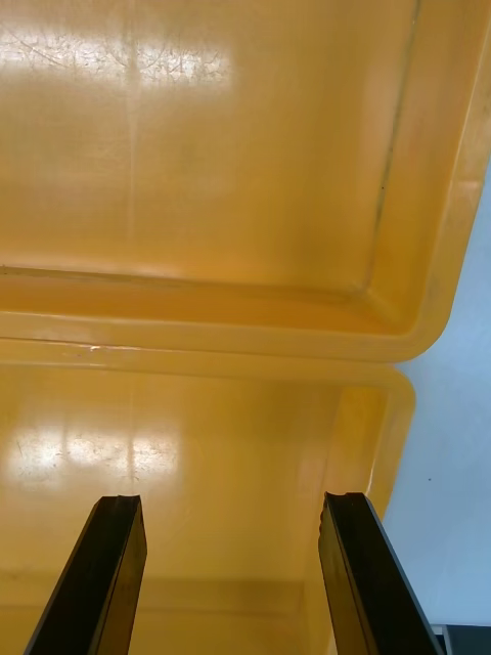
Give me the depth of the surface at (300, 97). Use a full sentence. The estimated depth of the surface at (300, 97) from the camera is 22.6 centimeters.
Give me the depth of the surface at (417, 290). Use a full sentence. The estimated depth of the surface at (417, 290) from the camera is 20.2 centimeters.
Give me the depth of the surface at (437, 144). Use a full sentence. The estimated depth of the surface at (437, 144) from the camera is 19.0 centimeters.
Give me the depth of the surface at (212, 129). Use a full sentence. The estimated depth of the surface at (212, 129) from the camera is 23.0 centimeters.
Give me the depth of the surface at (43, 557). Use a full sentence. The estimated depth of the surface at (43, 557) from the camera is 33.5 centimeters.
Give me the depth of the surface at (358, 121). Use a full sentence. The estimated depth of the surface at (358, 121) from the camera is 23.1 centimeters.
